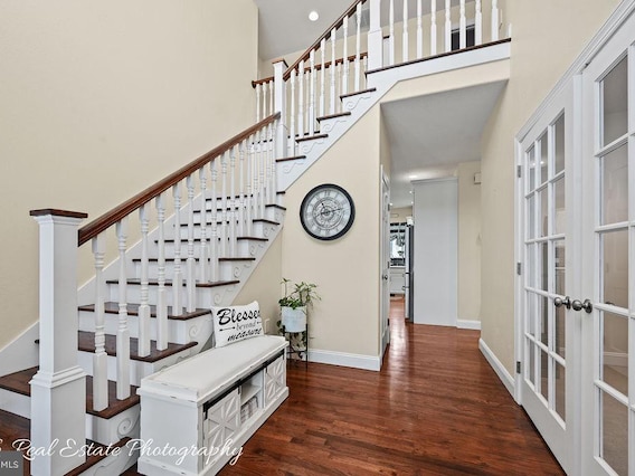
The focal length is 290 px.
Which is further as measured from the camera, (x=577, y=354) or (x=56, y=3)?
(x=56, y=3)

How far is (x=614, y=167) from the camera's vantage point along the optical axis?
4.11 ft

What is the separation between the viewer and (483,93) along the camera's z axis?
2.73 m

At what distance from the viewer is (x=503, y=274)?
263 cm

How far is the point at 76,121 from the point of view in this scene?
2.10m

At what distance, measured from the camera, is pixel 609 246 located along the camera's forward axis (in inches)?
50.1

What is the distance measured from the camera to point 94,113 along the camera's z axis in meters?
2.22

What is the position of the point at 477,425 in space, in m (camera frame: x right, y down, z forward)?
(1.02, 1.20, 1.94)

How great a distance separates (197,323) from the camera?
1.91 metres

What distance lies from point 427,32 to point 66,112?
15.5 ft

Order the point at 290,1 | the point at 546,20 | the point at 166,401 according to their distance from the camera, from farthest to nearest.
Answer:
1. the point at 290,1
2. the point at 546,20
3. the point at 166,401

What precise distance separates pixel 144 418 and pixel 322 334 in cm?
184

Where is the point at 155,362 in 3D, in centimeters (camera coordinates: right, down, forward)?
(-89, 69, 158)

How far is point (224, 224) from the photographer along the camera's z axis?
2.31 meters

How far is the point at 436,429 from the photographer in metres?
1.88

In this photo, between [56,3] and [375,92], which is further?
[375,92]

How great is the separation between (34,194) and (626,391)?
3215 millimetres

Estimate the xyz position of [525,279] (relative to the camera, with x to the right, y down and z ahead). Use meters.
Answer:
(1.49, 0.30, 2.19)

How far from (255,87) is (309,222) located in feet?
7.75

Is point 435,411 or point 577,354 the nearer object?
point 577,354

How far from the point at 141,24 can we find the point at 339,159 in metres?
2.17

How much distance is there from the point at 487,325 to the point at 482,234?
0.98 meters

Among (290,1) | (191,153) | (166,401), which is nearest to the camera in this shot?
(166,401)
